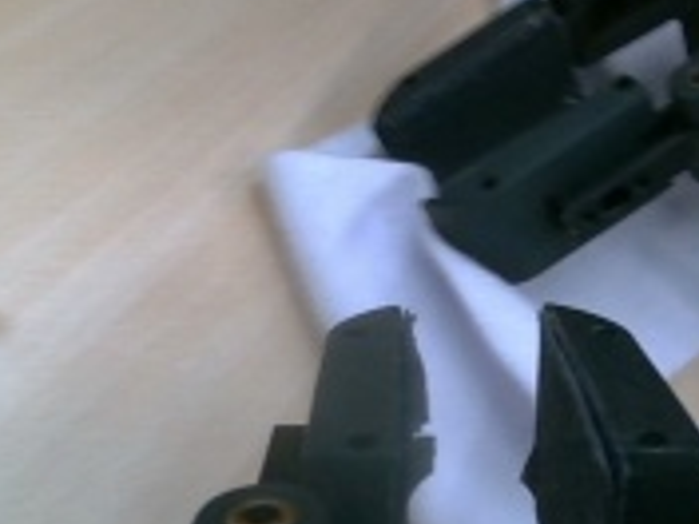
Taking depth into account, the surface at 101,61 and the surface at 57,291 are 4.9 cm apart.
In camera coordinates, the surface at 121,454 has a depth of 12.6 cm.
Depth-wise, of the surface at 101,61 and the surface at 57,291, the nearer is the surface at 57,291.
From where the picture was taken, the surface at 97,236 is about 14.3 cm away.
The real-world distance between the surface at 569,176 and the surface at 121,454 is approximately 8.1 cm.
Measured in 3D, the distance from the surface at 109,81 to the surface at 97,45 is 0.8 cm.
